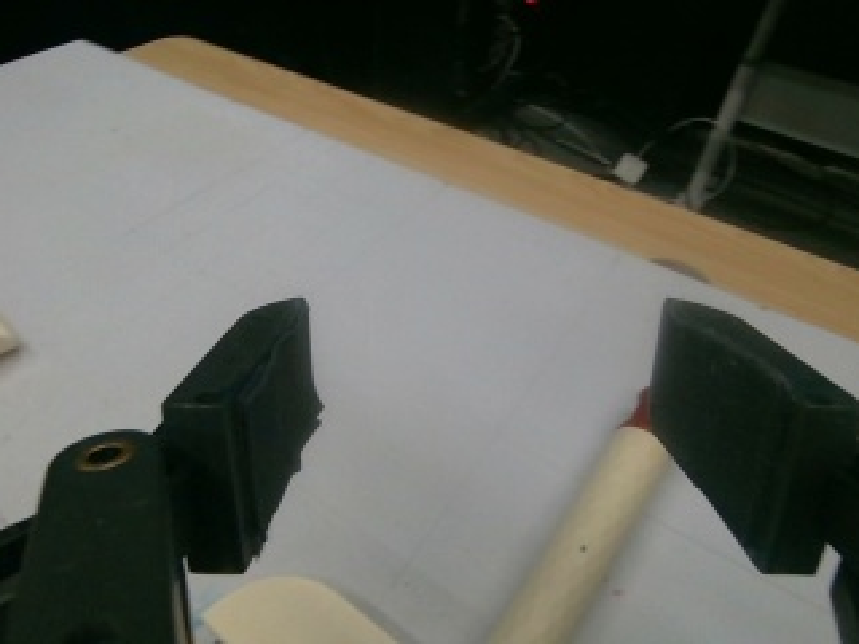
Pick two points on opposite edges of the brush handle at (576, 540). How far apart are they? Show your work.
Actual size ~ 2.0 cm
Edge pixels: (558, 529), (611, 561)
Apparent size = sqrt((611 - 558)**2 + (561 - 529)**2) = 62 px
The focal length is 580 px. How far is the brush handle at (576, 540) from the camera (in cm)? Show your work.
Distance = focal length * actual size / apparent size = 580 * 2.0 / 62 = 18.7 cm
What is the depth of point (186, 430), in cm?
7.1
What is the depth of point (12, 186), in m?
0.357
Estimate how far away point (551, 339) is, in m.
0.287
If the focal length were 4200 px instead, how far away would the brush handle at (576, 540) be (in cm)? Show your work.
Distance = focal length * actual size / apparent size = 4200 * 2.0 / 62 = 135.5 cm
